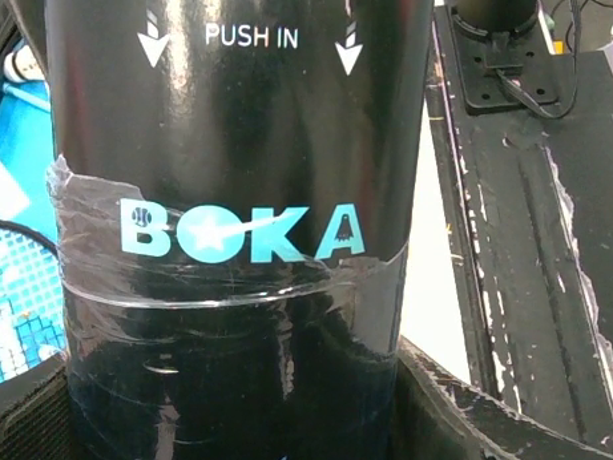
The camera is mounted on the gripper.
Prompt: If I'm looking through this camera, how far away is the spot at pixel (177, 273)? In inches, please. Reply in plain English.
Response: Roughly 3.1 inches.

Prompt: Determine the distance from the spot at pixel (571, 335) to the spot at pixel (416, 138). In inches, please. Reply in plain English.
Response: Just about 12.1 inches.

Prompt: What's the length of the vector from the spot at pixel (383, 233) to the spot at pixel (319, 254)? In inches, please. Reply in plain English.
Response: roughly 0.5 inches

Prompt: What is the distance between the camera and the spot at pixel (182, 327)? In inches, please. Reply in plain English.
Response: Looks like 3.1 inches.

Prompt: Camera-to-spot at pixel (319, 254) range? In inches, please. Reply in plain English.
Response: About 3.2 inches.

